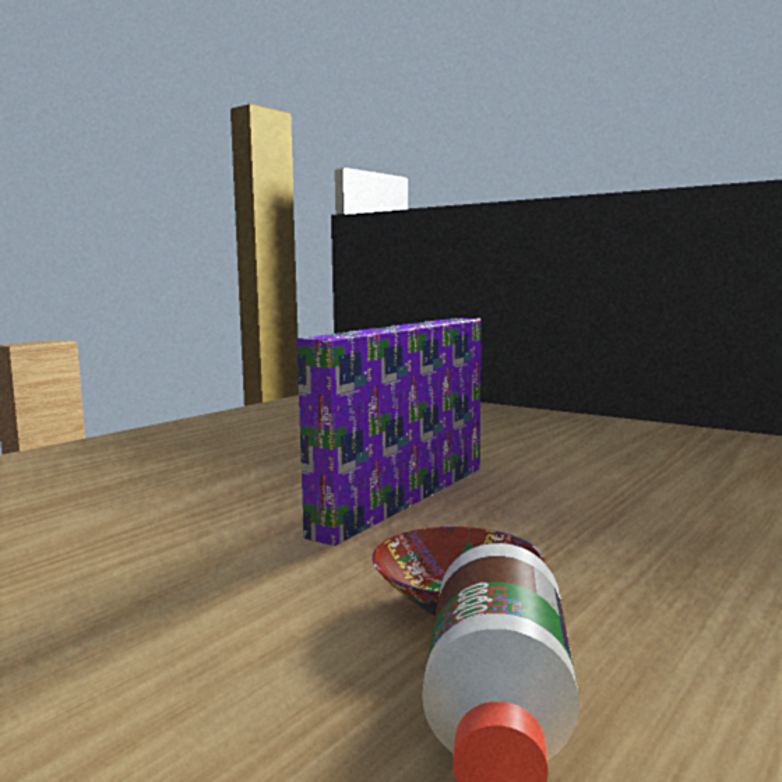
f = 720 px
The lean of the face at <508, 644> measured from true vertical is 56 degrees.
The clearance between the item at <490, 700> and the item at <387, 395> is 15.3 centimetres.
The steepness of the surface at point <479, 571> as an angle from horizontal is 18 degrees.
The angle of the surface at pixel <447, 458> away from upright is 0 degrees.
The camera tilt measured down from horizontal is 9 degrees.
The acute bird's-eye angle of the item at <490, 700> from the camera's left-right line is 82 degrees.
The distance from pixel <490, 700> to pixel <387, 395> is 31.1 centimetres.
